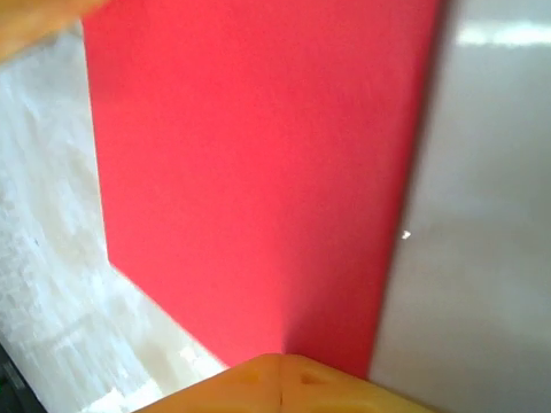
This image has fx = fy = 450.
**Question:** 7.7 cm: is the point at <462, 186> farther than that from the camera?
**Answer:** No.

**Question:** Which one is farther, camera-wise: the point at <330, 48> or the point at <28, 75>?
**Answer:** The point at <28, 75>.

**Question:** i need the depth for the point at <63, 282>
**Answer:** Approximately 19.4 cm.

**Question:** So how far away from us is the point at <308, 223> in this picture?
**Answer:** Approximately 7.5 cm.

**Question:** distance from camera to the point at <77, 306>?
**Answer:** Approximately 18.9 cm.

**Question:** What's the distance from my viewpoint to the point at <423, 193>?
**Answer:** Approximately 5.8 cm.

